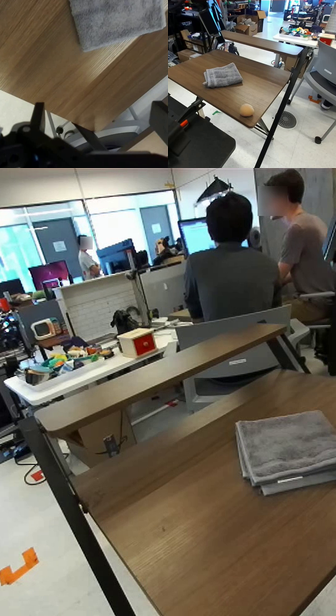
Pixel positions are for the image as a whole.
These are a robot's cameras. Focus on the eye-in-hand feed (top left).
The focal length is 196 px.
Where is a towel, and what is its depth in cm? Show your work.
Position in the image: (118, 15)
Opposite edges: (74, 21), (164, 13)
Size in the image = √((164 - 74)² + (21 - 13)²) = 90 px
True size ≈ 16.3 cm
Depth = focal length · true size / size in the image = 196 · 16.3 / 90 = 35.5 cm
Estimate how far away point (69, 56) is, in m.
0.42
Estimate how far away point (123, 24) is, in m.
0.38
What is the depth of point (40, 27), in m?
0.37
